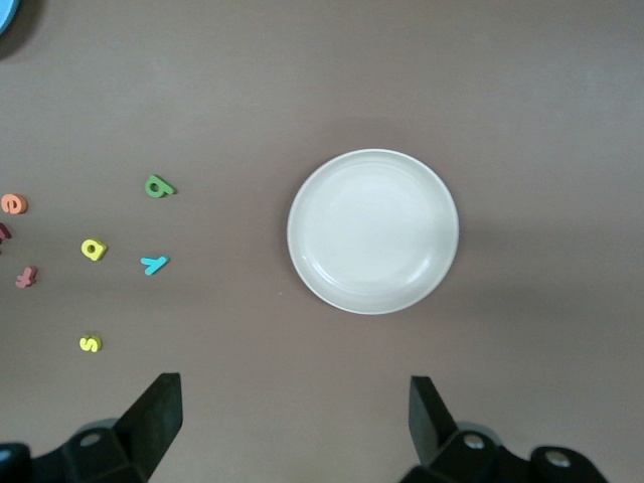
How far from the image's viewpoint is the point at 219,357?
533mm

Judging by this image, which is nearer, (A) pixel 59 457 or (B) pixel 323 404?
(A) pixel 59 457

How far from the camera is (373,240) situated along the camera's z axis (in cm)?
47.8

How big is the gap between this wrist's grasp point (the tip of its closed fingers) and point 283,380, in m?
0.397

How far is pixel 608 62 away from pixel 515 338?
0.337 metres

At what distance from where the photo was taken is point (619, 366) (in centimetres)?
50.4

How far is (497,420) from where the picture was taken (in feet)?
1.743

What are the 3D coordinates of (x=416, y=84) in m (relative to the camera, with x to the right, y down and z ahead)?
(0.103, -0.180, 0.437)

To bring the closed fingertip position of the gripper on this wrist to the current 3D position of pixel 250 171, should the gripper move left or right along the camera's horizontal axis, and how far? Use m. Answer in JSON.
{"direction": "left", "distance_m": 0.079}

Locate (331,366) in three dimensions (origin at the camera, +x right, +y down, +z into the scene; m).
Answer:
(0.009, 0.167, 0.526)

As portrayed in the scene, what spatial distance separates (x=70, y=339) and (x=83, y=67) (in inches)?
14.07

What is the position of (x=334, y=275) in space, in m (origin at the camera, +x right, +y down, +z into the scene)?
(0.013, 0.040, 0.489)

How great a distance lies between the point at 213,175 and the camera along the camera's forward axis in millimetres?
473

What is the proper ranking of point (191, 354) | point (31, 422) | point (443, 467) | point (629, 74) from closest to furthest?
1. point (443, 467)
2. point (629, 74)
3. point (191, 354)
4. point (31, 422)

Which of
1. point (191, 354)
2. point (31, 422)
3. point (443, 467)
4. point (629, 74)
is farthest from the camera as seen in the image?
point (31, 422)

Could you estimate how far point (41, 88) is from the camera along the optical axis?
0.458 metres

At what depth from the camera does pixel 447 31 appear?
423 millimetres

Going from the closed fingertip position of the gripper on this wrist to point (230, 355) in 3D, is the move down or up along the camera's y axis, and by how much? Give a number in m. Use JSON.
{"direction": "down", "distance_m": 0.094}

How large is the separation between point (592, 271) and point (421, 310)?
0.703ft

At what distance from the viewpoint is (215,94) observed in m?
0.450

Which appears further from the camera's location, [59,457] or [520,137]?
[520,137]

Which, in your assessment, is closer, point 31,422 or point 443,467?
point 443,467

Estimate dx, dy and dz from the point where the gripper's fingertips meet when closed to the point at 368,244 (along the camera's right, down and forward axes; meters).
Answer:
(0.065, -0.059, 0.315)

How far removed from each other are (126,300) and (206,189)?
0.191m

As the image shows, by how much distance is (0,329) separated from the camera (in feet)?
1.765

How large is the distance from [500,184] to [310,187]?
0.737 ft

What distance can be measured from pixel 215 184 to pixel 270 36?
0.180 meters
